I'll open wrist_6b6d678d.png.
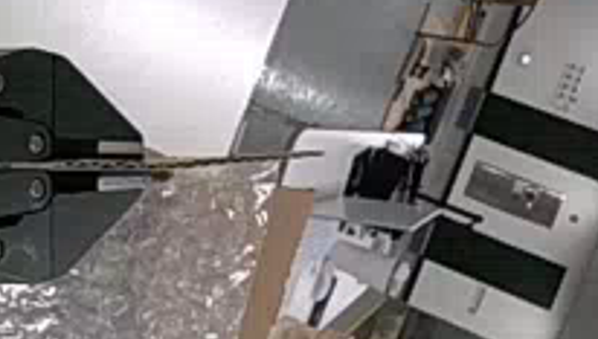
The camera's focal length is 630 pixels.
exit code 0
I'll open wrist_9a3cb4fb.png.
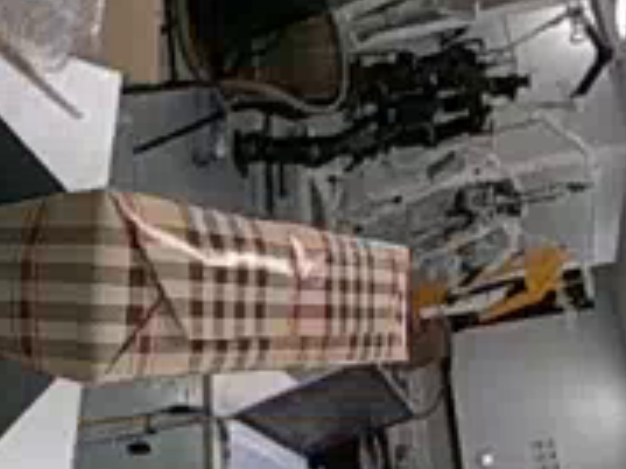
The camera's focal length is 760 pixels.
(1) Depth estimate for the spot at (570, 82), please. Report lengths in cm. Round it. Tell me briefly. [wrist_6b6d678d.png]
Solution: I'd estimate 965 cm.
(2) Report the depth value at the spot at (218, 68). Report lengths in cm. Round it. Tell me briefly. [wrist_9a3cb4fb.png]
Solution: Around 229 cm.
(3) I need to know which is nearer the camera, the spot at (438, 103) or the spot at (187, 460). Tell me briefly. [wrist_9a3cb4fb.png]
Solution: The spot at (187, 460) is closer to the camera.
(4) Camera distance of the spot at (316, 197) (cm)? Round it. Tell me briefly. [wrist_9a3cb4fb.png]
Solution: I'd estimate 483 cm.
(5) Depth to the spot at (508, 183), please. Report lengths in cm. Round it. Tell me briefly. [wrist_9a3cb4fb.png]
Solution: Estimated at 431 cm.
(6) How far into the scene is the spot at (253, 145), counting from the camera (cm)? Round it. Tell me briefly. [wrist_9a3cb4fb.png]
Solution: Estimated at 358 cm.
